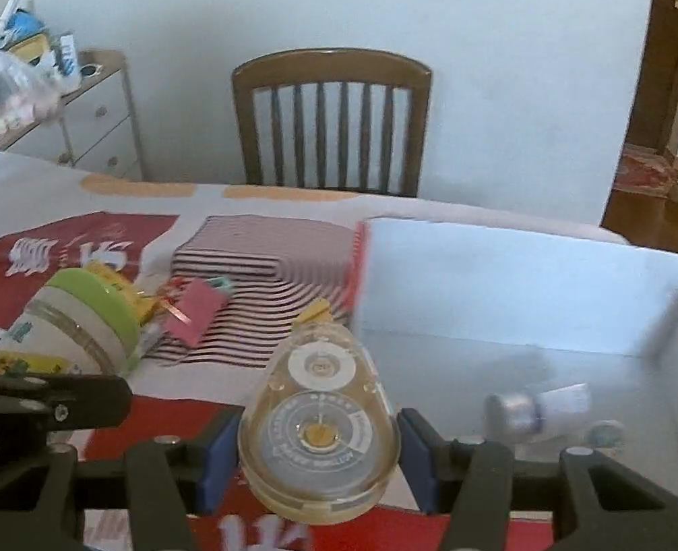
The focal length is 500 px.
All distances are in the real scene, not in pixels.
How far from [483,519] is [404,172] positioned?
1.198 m

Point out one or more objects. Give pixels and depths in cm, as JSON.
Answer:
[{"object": "jar", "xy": [76, 328], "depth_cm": 15.3}, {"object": "silver cap", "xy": [534, 412], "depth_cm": 30.7}, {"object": "wooden chair", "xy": [332, 125], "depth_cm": 119.2}]

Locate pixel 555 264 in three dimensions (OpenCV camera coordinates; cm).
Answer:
(16.1, -1.0, 35.0)

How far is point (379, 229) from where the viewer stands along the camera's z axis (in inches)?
13.92

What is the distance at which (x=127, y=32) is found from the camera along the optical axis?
1.085m

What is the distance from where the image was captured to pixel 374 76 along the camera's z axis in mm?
1079

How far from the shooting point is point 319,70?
107.9 cm

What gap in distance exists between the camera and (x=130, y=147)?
1.228 m

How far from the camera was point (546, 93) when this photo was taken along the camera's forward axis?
1.080 m

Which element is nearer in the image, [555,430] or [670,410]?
[555,430]

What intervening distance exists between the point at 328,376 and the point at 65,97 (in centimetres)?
105.3

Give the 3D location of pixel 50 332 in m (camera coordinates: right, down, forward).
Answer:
(-0.097, 0.018, 0.149)

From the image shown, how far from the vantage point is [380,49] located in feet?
3.511

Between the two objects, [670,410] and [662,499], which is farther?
[670,410]

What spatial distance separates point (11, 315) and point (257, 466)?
42.8 centimetres

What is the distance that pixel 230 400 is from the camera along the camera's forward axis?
1.165 feet

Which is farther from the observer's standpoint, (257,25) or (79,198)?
(257,25)

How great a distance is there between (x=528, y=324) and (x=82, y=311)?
1.088 ft
